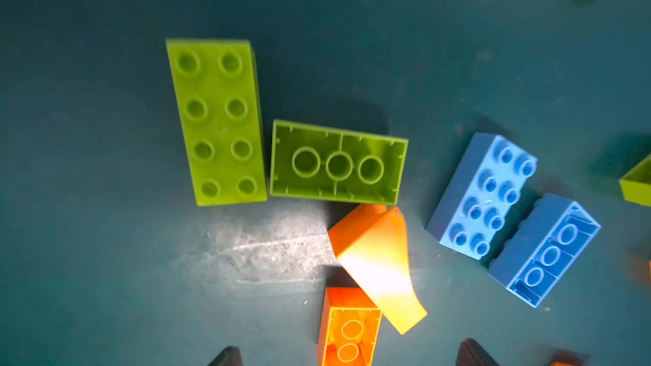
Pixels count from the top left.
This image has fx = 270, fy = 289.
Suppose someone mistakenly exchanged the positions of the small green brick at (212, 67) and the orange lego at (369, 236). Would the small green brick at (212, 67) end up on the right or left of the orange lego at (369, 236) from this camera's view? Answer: right
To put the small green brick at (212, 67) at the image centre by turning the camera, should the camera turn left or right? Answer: left
